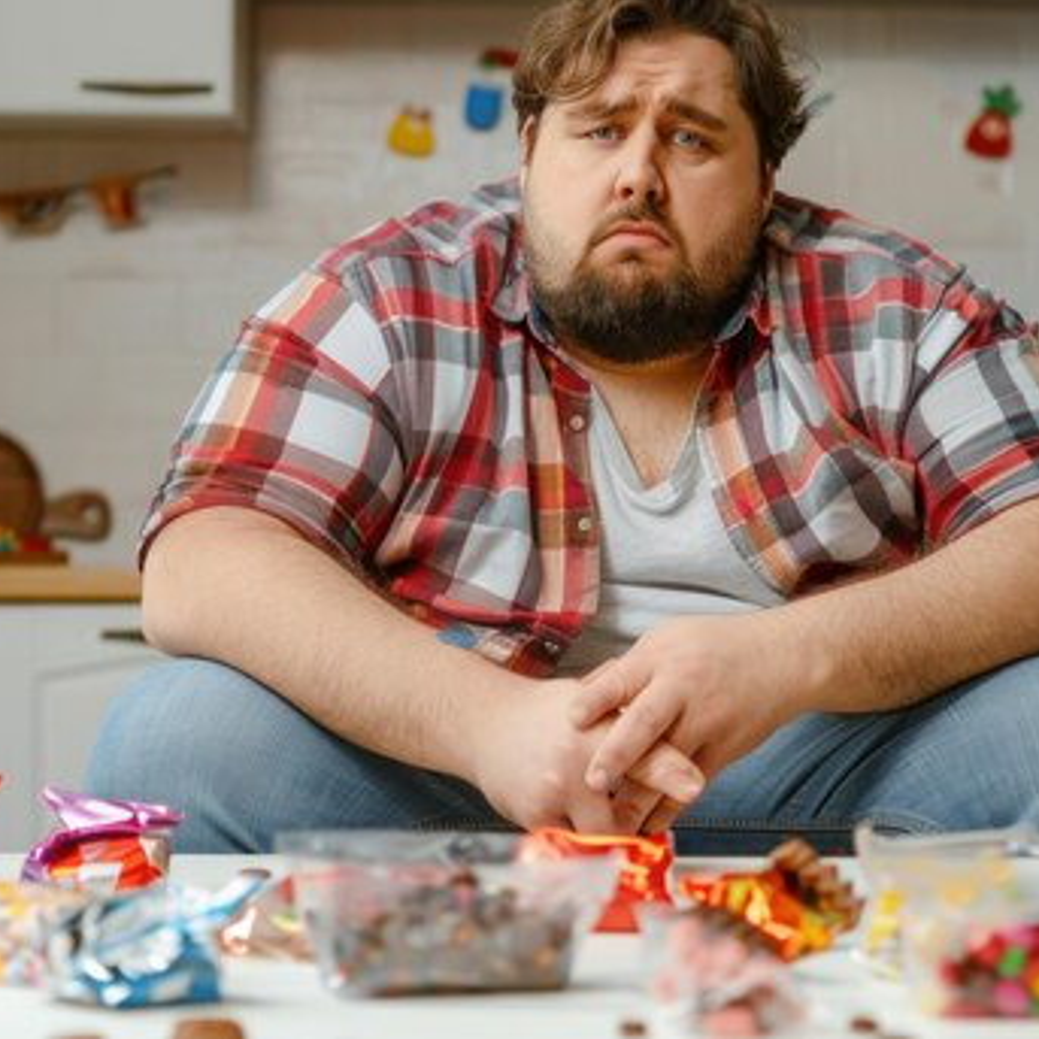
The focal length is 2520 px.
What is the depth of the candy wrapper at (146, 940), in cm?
116.0
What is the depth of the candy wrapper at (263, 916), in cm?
128.8
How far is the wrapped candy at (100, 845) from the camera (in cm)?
146.7
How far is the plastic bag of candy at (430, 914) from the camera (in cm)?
118.8
